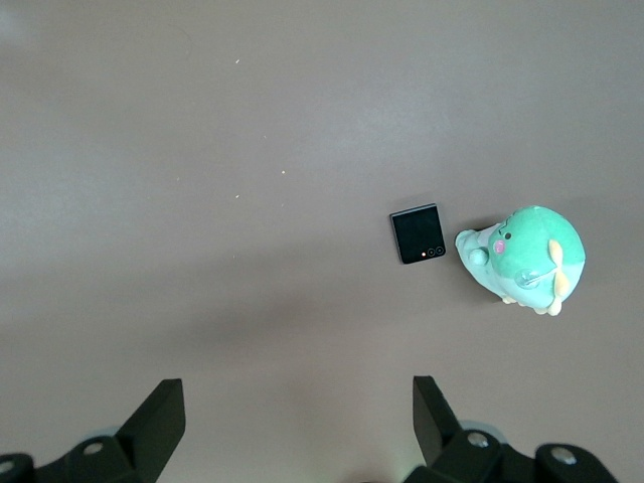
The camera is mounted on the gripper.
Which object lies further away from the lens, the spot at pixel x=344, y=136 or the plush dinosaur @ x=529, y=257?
the spot at pixel x=344, y=136

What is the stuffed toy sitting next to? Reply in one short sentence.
The stuffed toy is next to a black phone-like device.

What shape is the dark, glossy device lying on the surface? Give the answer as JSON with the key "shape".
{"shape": "rounded rectangle, nearly square"}

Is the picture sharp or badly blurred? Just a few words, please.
Fairly sharp

